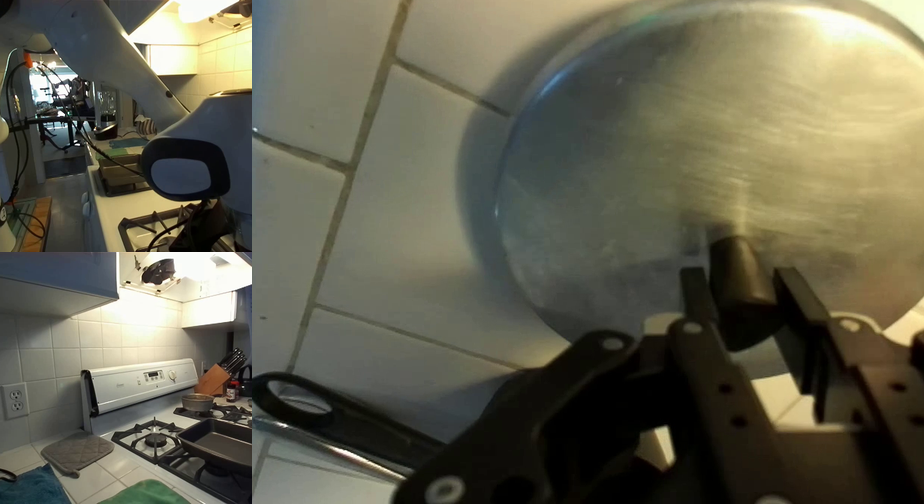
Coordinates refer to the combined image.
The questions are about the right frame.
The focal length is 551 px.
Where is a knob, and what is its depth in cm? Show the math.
Pixel: (739, 270)
Opposite edges: (729, 236), (756, 344)
Span in pixels = sqrt((756 - 729)^2 + (344 - 236)^2) = 111 px
Real span ≈ 3.4 cm
Depth = focal length * real span / span in pixels = 551 * 3.4 / 111 = 16.9 cm
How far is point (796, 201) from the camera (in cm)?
16.6
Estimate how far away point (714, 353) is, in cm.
11.3
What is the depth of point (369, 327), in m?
0.23
